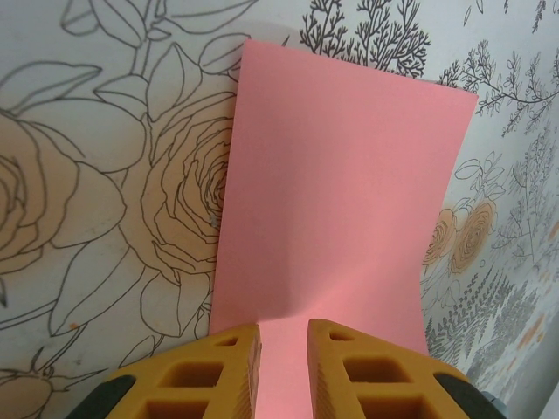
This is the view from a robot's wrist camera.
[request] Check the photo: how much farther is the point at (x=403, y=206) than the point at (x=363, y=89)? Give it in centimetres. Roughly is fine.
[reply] Approximately 3 cm.
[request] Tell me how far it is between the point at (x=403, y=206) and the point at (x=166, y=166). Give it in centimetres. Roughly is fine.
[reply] Somewhere around 8 cm.
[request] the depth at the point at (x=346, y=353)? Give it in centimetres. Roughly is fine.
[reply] The camera is 7 cm from the point at (x=346, y=353).
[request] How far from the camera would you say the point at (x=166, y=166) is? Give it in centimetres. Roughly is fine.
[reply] The camera is 6 cm from the point at (x=166, y=166).
